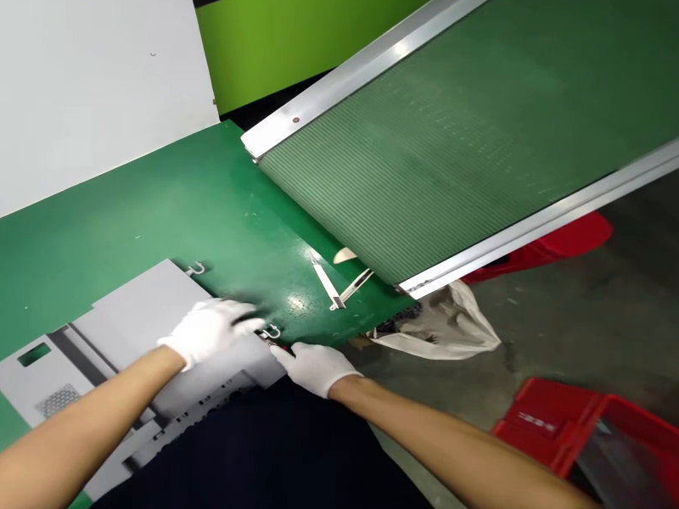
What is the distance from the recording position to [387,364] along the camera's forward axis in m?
1.350

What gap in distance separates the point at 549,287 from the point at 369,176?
1.664m

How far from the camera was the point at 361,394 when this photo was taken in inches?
15.46

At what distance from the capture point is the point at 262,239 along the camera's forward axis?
0.572 metres

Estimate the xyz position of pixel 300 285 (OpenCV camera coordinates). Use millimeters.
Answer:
(-81, 87, 559)

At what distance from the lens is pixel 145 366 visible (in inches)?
10.97

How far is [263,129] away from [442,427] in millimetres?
639

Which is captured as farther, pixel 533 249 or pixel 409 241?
pixel 533 249

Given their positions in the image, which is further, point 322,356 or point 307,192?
point 307,192

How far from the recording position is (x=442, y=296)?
3.326ft

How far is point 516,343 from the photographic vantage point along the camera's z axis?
1.654 m

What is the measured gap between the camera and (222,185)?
0.582 metres

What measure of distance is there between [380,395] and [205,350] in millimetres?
249

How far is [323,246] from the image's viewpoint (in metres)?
0.603

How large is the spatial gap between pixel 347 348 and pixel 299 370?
943mm

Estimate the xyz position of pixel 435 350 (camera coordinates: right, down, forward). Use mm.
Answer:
(235, 328, 785)

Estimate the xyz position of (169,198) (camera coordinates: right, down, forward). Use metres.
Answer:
(-0.383, -0.172, 0.545)

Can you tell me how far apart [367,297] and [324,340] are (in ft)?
0.474

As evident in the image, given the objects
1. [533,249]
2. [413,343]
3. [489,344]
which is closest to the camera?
[413,343]

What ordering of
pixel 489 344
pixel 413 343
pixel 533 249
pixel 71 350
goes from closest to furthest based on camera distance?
1. pixel 71 350
2. pixel 413 343
3. pixel 489 344
4. pixel 533 249

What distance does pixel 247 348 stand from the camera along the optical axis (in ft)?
1.503

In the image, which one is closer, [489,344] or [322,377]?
[322,377]

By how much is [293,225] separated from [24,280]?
1.982 ft
